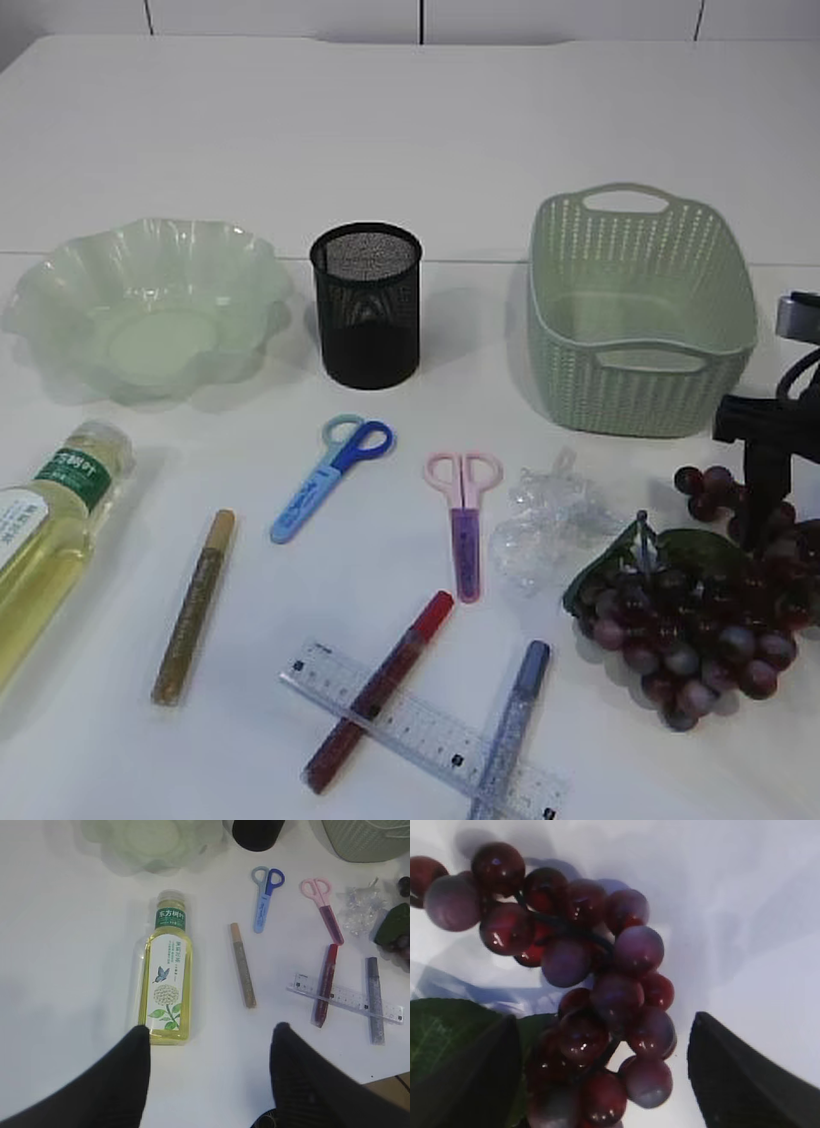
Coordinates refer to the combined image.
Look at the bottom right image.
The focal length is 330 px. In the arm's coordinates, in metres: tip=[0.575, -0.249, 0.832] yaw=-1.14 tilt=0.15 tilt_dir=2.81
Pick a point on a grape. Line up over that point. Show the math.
Grape: pixel (591, 1007)
Where the gripper would land: (602, 1022)
Gap right in the picture ≈ -0.004 m
Gap up in the picture ≈ 0.007 m
Picture right, in the arm's axes = (cos(yaw), sin(yaw)) = (cos(-1.14), sin(-1.14)) = (0.418, -0.909)
Picture up, in the arm's axes = (-sin(yaw), cos(yaw)) = (0.909, 0.418)
Move = gap right · picture right + gap up · picture up = -0.004 · (0.418, -0.909) + 0.007 · (0.909, 0.418) = (0.005, 0.007) m
Target = tip + move = (0.575, -0.249) + (0.005, 0.007) = (0.580, -0.242) m
Distance to move = √(0.005² + 0.007²) = 0.009 m
Lined up already (within 0.02 m)? 0.009 < 0.02, so yes
